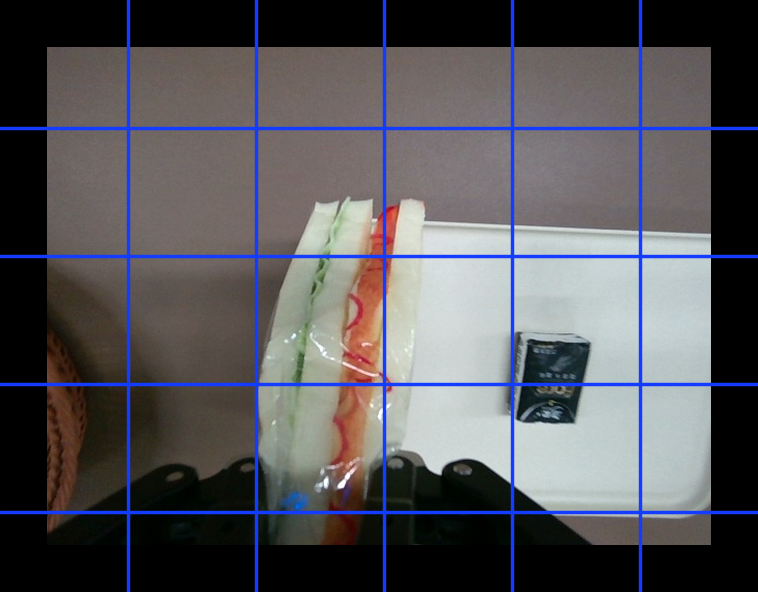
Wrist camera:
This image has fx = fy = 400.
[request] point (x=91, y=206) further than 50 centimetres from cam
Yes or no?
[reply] No.
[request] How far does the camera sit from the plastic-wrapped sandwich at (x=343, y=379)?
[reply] Roughly 12.2 centimetres from the viewpoint.
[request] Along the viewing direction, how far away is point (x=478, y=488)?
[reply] Roughly 10.3 centimetres.
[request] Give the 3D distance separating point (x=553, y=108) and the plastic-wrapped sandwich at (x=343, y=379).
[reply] Roughly 30.4 centimetres.
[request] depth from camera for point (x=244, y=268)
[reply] Estimated at 34.1 centimetres.
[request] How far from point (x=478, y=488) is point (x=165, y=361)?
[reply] Around 33.4 centimetres, point to point.
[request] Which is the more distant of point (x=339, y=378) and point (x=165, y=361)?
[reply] Point (x=165, y=361), it's more distant.
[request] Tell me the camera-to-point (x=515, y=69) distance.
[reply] 31.3 centimetres from the camera.
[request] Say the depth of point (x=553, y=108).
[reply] Roughly 31.9 centimetres from the viewpoint.
